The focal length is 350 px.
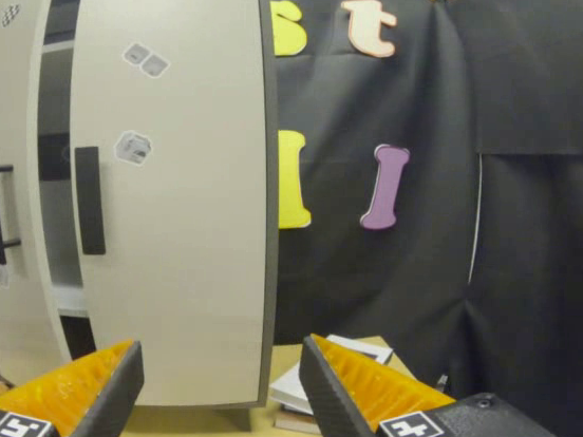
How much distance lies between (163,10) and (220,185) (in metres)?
0.275

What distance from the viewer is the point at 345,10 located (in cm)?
90.1

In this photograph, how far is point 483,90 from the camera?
91.7cm

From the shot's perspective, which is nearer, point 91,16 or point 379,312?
point 91,16

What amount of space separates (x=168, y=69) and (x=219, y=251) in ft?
0.888

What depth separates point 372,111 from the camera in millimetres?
975

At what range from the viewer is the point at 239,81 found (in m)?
0.387

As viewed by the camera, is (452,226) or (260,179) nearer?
(260,179)

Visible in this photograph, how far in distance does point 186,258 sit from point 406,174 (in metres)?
0.816

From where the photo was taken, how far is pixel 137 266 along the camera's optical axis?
39.4 centimetres

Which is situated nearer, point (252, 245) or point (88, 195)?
point (88, 195)

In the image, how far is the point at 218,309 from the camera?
0.447m

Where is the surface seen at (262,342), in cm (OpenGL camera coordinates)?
(-3.6, -21.4, -48.5)

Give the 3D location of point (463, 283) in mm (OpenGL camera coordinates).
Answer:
(643, -262, -1110)

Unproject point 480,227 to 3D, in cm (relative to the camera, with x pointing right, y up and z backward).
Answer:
(66.5, -3.6, -104.9)

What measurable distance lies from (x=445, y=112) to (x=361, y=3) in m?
0.485

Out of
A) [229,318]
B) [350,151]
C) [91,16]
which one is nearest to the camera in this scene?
[91,16]

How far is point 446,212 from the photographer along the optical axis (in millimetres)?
1056

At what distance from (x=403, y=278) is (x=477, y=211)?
14.51 inches

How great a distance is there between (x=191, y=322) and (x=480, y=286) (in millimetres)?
1034

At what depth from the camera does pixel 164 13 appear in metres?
0.333

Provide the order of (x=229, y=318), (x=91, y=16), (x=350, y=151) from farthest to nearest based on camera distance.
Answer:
(x=350, y=151) → (x=229, y=318) → (x=91, y=16)

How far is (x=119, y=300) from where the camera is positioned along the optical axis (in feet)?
1.299
